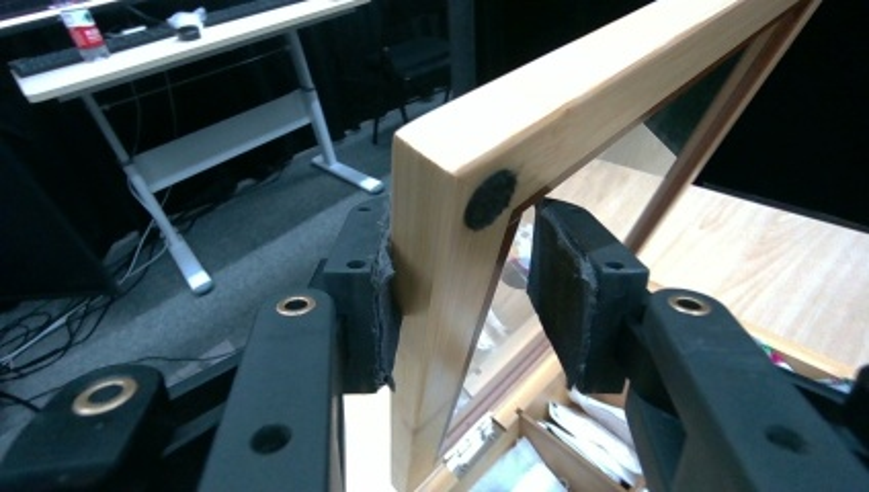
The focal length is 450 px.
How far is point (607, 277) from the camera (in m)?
0.077
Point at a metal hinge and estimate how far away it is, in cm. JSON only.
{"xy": [460, 458], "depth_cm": 24.3}
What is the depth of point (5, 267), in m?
1.366
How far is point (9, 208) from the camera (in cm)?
119.9
